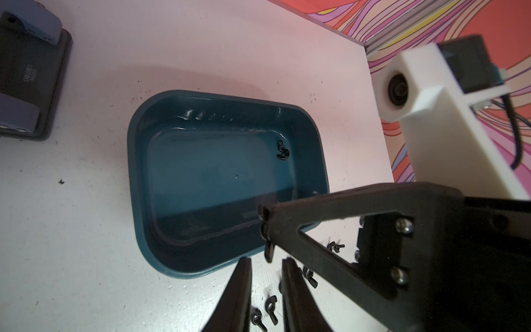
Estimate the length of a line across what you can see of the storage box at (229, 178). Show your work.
Actual size: about 24.6 cm
Edges: (130, 190), (326, 167)
Apparent size = sqrt((326 - 130)^2 + (190 - 167)^2) = 197 px
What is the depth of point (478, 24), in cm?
45.6
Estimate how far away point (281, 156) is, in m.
0.32
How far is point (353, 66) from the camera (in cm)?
53.3
